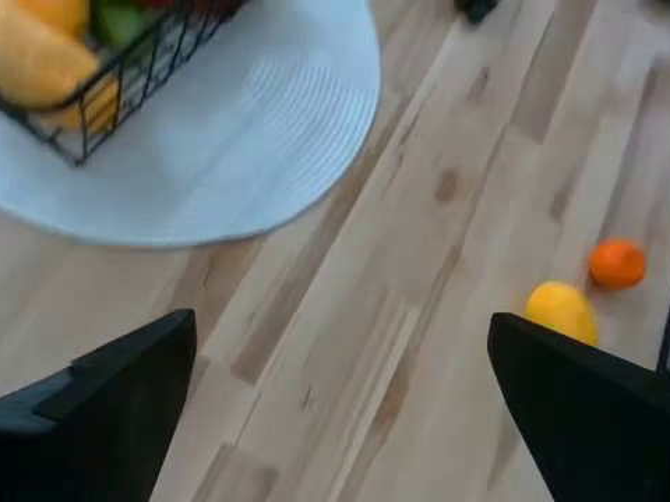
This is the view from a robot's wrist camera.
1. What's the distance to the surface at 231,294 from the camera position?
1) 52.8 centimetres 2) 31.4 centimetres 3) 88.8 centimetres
2
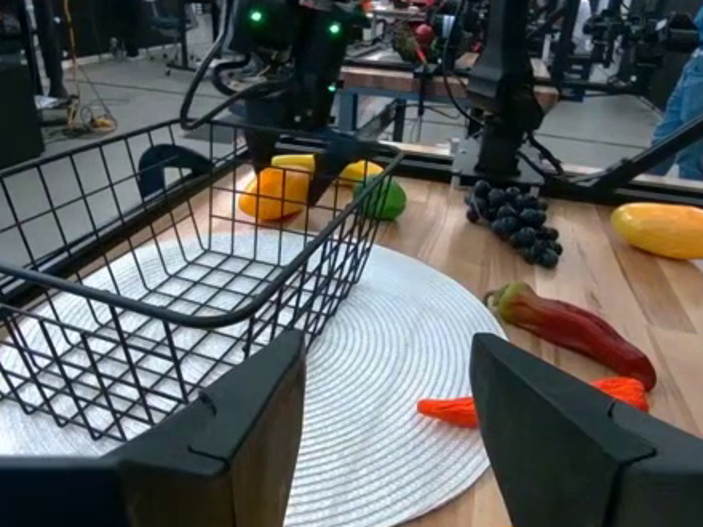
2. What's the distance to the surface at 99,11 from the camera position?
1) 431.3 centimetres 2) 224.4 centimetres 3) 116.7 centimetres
1
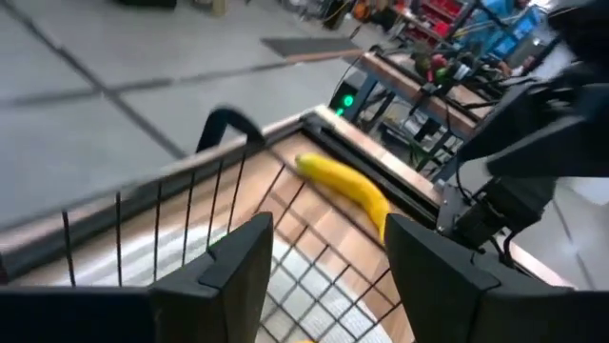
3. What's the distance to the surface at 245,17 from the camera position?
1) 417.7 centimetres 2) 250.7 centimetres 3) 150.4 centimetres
1
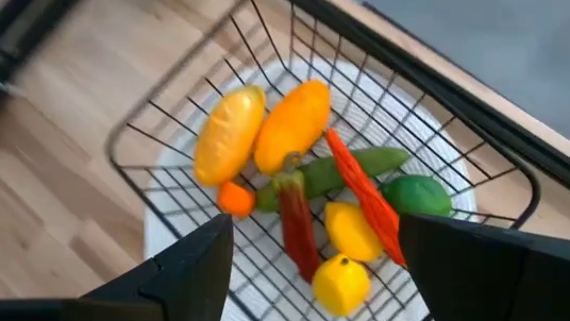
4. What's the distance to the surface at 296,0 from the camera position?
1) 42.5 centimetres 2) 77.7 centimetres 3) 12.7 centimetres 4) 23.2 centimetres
1
